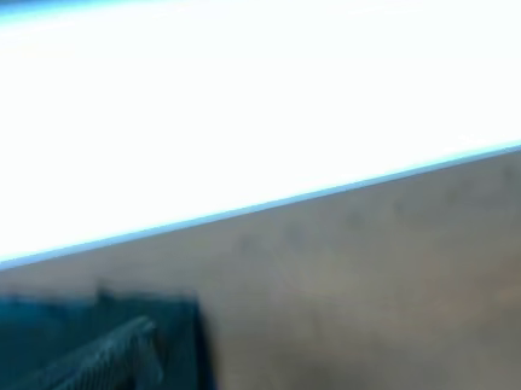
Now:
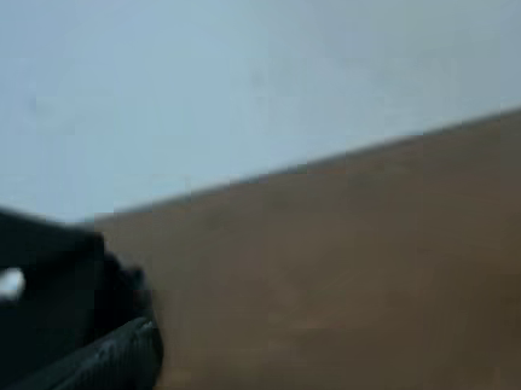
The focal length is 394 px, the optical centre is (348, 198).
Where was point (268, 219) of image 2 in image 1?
[287, 254]
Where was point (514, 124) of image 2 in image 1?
[487, 173]
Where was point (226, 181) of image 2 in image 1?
[250, 206]
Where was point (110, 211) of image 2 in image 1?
[157, 227]
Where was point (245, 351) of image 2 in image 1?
[278, 374]
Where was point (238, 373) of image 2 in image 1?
out of view
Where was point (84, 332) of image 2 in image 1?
[197, 384]
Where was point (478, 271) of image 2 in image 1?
[432, 326]
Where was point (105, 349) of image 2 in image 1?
on the gripper
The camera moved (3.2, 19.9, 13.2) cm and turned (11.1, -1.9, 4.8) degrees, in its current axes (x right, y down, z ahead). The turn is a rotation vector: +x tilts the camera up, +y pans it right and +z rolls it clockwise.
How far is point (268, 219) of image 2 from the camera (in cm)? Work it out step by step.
Same point in image 1: (287, 254)
Lens distortion: small
With the camera's turn undone = (287, 254) rotated by (-11.1, 1.9, -4.8) degrees = (306, 339)
Shift in y = 339 - 219 = 120 px
Pixels from centre = 339 - 198 = 141 px
Depth = (focal length * move down - pixels from centre * move ahead) / shift = (394 * 19.9 - 141 * 13.2) / 120 = (7840.6 - 1861.2) / 120 = 5979.4 / 120 = 49.8 cm
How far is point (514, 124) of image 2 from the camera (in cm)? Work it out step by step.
Same point in image 1: (487, 173)
Lens distortion: small
With the camera's turn undone = (487, 173) rotated by (-11.1, 1.9, -4.8) degrees = (503, 237)
Shift in y = 237 - 124 = 113 px
Pixels from centre = 237 - 198 = 39 px
Depth = (focal length * move down - pixels from centre * move ahead) / shift = (394 * 19.9 - 39 * 13.2) / 113 = (7840.6 - 514.8) / 113 = 7325.8 / 113 = 64.8 cm
